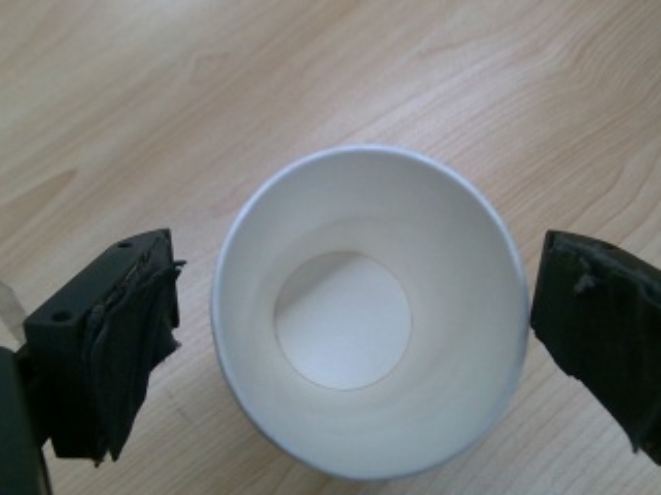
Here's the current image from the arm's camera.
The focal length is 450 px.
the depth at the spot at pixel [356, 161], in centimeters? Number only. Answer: 10.9
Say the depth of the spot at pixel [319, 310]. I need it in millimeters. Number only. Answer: 176
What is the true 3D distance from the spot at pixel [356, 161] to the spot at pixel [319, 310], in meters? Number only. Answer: 0.082
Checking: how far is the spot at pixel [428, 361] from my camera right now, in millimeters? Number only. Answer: 128
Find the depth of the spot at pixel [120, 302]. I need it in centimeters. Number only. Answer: 7.0
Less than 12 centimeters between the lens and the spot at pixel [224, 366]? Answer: Yes
